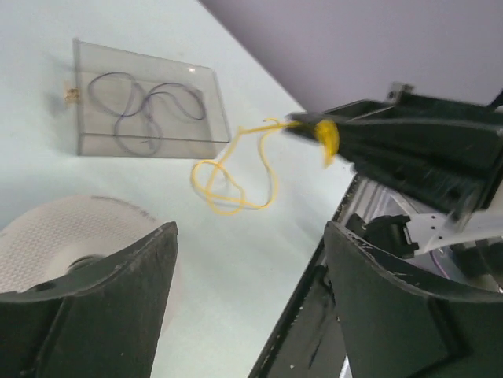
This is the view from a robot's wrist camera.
does the white perforated plastic spool fall within 10 cm of gripper tips
Reply YES or NO.
NO
